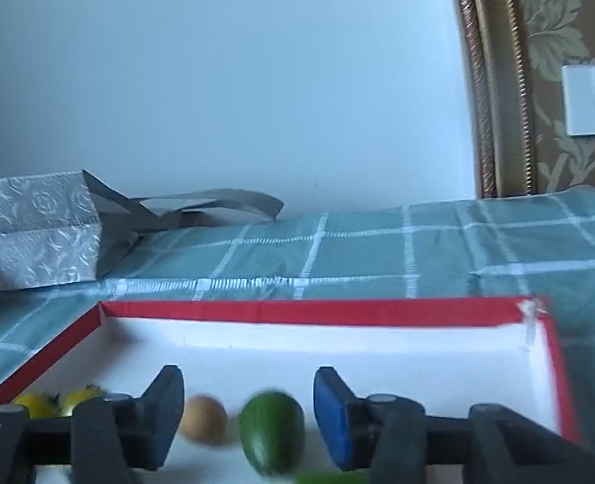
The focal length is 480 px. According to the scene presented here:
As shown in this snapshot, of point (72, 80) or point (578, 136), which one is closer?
point (578, 136)

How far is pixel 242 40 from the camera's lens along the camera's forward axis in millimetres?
651

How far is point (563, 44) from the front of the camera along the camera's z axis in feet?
1.660

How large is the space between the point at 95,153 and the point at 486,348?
692 mm

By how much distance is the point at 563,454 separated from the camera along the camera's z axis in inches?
2.70

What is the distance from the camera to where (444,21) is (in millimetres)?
589

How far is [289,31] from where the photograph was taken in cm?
63.6

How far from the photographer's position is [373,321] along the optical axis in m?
0.289

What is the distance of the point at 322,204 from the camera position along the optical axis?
2.364 feet

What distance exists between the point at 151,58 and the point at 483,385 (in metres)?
0.649

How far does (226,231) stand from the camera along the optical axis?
558 millimetres

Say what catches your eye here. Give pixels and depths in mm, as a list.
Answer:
- tray (555, 367): 204 mm

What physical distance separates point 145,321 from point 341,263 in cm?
17.9

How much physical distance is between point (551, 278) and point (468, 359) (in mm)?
129

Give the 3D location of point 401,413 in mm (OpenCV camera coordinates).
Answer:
(21, 33, 89)

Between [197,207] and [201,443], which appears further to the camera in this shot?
[197,207]

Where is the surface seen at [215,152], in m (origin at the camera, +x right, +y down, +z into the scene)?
(-0.123, -0.135, 0.720)

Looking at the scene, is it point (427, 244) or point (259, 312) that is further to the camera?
point (427, 244)
